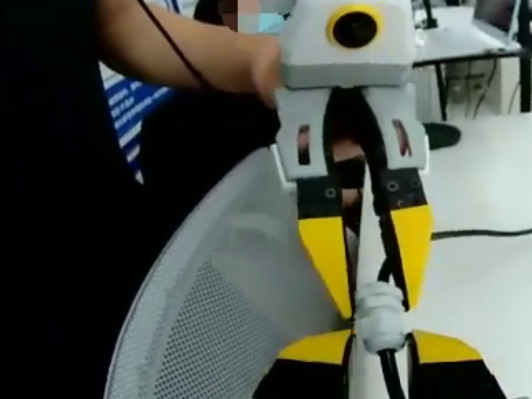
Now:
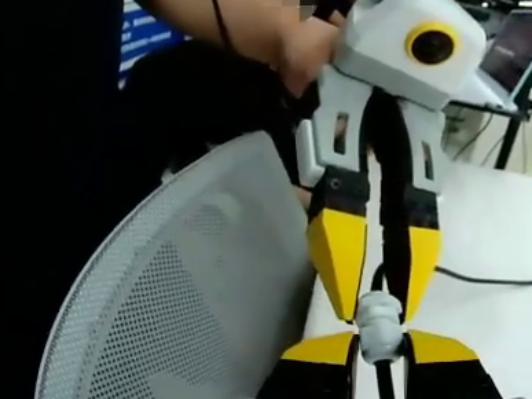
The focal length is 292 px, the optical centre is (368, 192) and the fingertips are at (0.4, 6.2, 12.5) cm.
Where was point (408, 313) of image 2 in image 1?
[411, 298]
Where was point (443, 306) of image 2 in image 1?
[487, 267]
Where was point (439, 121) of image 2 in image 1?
[408, 94]
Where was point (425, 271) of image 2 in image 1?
[419, 251]
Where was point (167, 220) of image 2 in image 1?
[192, 255]
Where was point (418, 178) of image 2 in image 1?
[394, 159]
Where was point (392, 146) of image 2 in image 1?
[366, 135]
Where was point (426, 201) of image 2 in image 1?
[406, 179]
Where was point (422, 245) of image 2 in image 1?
[409, 225]
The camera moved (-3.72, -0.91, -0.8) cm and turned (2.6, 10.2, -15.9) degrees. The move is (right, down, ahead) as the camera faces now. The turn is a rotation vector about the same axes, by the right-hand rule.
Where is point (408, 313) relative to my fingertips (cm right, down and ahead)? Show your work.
Same point in image 1: (411, 298)
Lens distortion: small
Corrected for the turn = (411, 298) rotated by (-2.6, -10.2, 15.9) degrees = (327, 314)
Disparity in x = 327 - 408 = -81 px
Pixels from centre = 327 - 368 = -41 px
Depth = (focal length * move right - pixels from centre * move ahead) / disparity = (292 * (-3.72) - (-41) * (-0.8)) / (-81) = (-1086.24 - 32.8) / (-81) = -1119.04 / (-81) = 13.8 cm
Right of the camera ~ 2.0 cm
Down from the camera ~ 6.1 cm
Offset = (right, down, depth) - fingertips = (2.0, 6.1, 13.8) - (0.4, 6.2, 12.5) = (1.6, -0.1, 1.3) cm
Would closing now pinch that exact spot? maybe
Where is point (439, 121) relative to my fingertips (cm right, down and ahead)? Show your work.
Same point in image 1: (408, 94)
Lens distortion: small
Corrected for the turn = (408, 94) rotated by (-2.6, -10.2, 15.9) degrees = (379, 117)
Disparity in x = 379 - 439 = -60 px
Pixels from centre = 379 - 368 = 11 px
Depth = (focal length * move right - pixels from centre * move ahead) / disparity = (292 * (-3.72) - 11 * (-0.8)) / (-60) = (-1086.24 - (-8.8)) / (-60) = -1077.44 / (-60) = 18.0 cm
Right of the camera ~ 4.5 cm
Down from the camera ~ -4.6 cm
Offset = (right, down, depth) - fingertips = (4.5, -4.6, 18.0) - (0.4, 6.2, 12.5) = (4.1, -10.8, 5.5) cm
Would closing now pinch that exact spot? no
